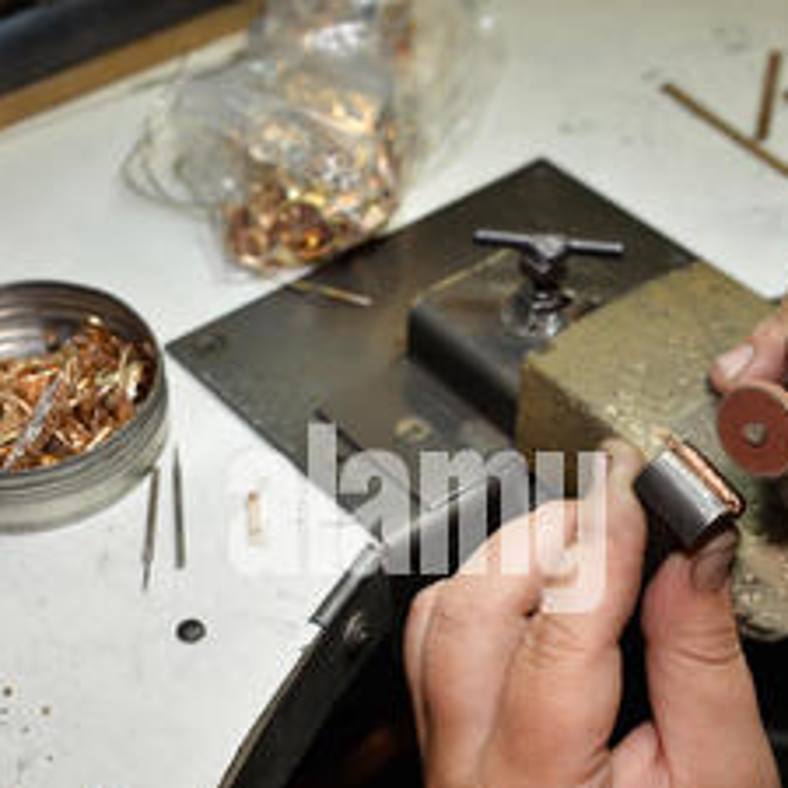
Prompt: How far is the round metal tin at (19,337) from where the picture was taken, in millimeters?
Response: 633 mm

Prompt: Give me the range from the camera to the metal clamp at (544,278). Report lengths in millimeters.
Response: 606 mm

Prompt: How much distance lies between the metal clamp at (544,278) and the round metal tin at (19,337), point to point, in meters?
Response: 0.174 m

